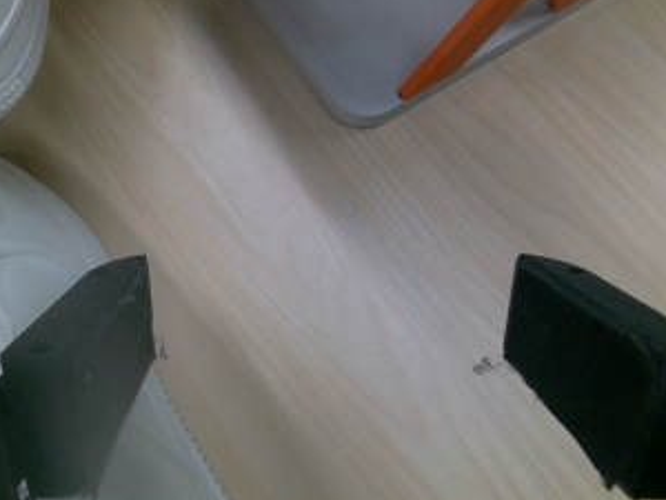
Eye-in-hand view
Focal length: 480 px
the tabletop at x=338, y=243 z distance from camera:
25 centimetres
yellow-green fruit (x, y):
Not in this picture
